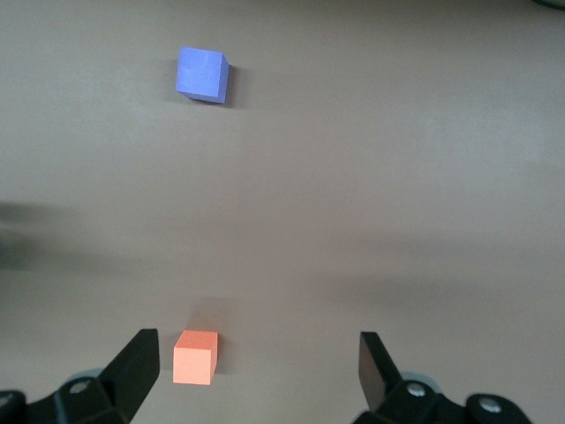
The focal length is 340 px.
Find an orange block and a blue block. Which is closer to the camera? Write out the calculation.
Orange block: pixel (195, 355), depth ≈ 54.5 cm
Blue block: pixel (203, 70), depth ≈ 47.2 cm
Comparison: 47.2 < 54.5
Closer: blue block
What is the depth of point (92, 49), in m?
0.519
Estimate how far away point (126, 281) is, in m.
0.583
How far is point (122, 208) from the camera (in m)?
0.561
